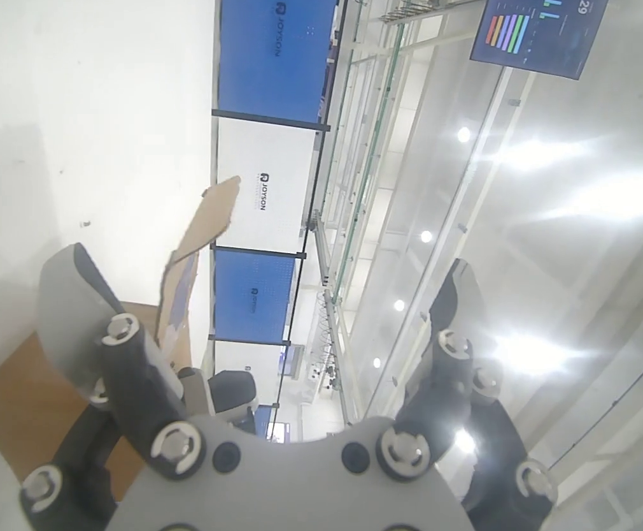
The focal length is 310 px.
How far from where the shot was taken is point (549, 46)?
2.332m

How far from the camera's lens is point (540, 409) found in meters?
4.607

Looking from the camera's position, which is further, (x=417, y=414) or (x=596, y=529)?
(x=596, y=529)

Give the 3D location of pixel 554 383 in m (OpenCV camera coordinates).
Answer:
(3.294, 1.664, 4.493)

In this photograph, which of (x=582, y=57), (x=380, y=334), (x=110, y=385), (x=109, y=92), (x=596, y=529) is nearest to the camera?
(x=110, y=385)

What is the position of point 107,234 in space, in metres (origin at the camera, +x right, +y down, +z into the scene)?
(-0.169, -0.024, 0.224)

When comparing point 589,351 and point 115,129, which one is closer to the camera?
point 115,129

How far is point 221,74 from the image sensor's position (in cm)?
265.6

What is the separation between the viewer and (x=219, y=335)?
4060 mm

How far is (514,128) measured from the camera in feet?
12.901

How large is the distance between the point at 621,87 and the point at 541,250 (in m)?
1.992

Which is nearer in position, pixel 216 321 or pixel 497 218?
pixel 216 321

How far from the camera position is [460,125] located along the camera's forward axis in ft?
14.890

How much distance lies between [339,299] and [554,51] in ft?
17.307

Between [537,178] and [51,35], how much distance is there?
4893 mm

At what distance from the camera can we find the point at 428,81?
4902mm

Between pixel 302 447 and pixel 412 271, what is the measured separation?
5816mm

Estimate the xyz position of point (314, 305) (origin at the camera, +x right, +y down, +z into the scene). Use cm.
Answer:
(-14.3, 82.0, 647.5)

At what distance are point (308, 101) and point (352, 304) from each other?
4949 mm

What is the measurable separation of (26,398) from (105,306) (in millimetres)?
95

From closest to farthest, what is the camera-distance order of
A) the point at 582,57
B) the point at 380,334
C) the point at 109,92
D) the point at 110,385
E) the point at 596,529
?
the point at 110,385 → the point at 109,92 → the point at 582,57 → the point at 596,529 → the point at 380,334

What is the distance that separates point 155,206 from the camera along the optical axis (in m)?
0.317

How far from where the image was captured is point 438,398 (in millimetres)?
78
